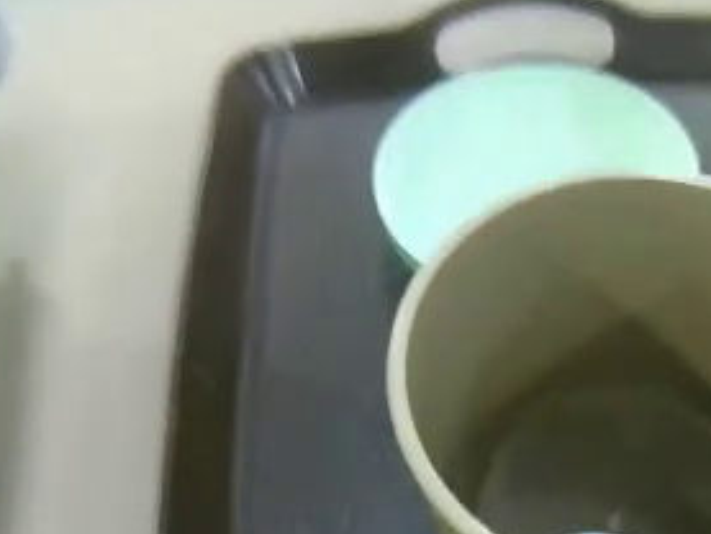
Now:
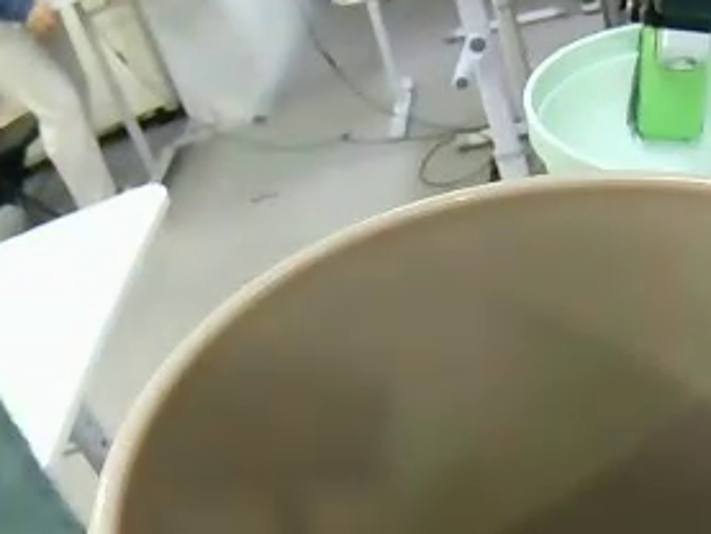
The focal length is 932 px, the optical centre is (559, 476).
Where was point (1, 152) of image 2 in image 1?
out of view
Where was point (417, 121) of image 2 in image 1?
out of view
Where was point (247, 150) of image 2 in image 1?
out of view
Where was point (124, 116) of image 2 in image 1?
out of view
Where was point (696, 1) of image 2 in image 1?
out of view
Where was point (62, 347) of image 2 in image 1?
out of view
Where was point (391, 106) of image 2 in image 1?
out of view
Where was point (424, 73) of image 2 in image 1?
out of view
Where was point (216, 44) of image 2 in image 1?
out of view
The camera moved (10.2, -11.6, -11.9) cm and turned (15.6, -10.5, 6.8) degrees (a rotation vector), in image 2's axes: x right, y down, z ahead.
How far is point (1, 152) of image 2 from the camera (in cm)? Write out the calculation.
In image 1: out of view, so can't triangulate
Estimated depth ~ 308.7 cm
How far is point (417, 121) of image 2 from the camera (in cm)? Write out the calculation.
In image 1: out of view, so can't triangulate
Estimated depth ~ 316.0 cm
